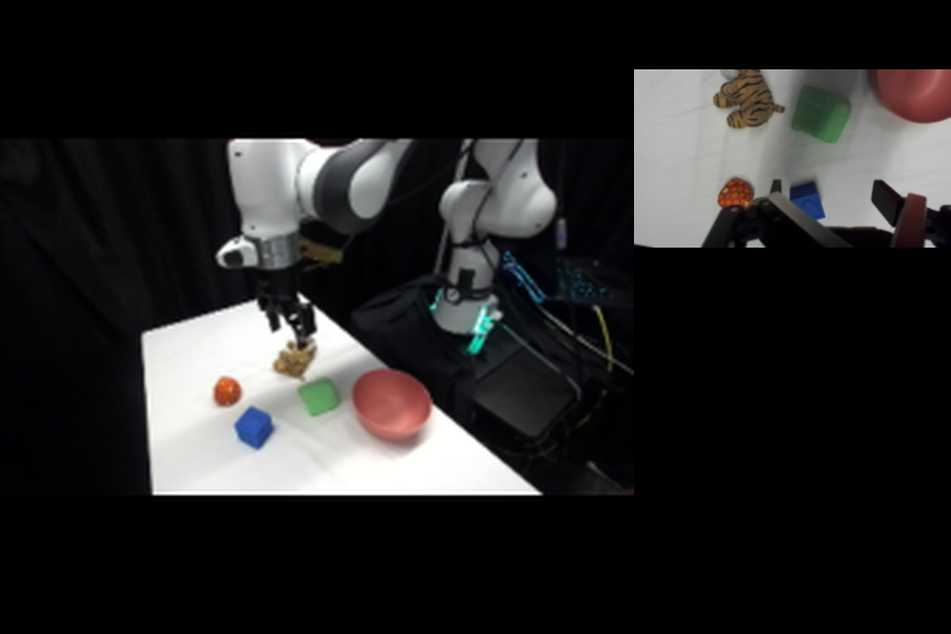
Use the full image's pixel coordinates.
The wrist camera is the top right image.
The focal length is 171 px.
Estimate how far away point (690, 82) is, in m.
0.308
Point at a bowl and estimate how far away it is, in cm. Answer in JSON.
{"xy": [913, 94], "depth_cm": 31.5}
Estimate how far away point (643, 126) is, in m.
0.329
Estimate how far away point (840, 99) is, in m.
0.293
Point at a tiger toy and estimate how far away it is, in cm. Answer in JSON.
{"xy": [747, 99], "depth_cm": 26.7}
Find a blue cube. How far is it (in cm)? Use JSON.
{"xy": [807, 200], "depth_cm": 32.4}
